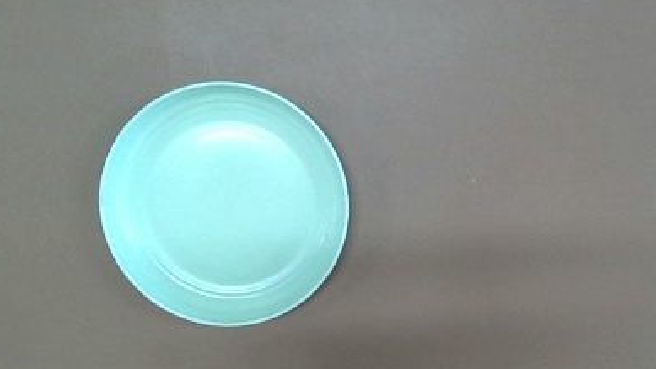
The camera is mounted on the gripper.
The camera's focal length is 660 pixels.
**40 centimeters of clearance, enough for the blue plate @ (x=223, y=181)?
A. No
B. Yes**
B

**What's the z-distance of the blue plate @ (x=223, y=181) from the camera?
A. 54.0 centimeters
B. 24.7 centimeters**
A

